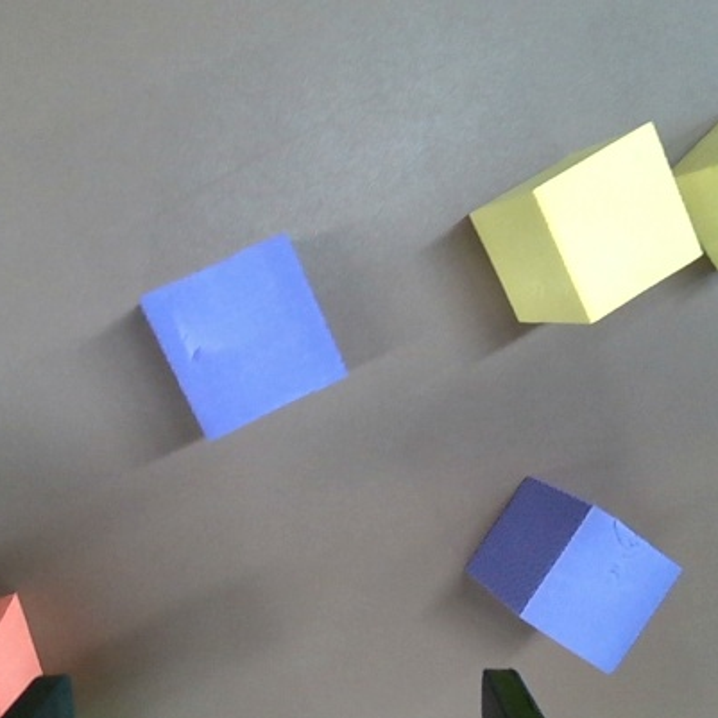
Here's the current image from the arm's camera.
Rotating the image by a full turn, which half holds the purple block at (557, 559), right or left? right
Is the purple block at (557, 559) closer to the image's left edge than to its right edge? no
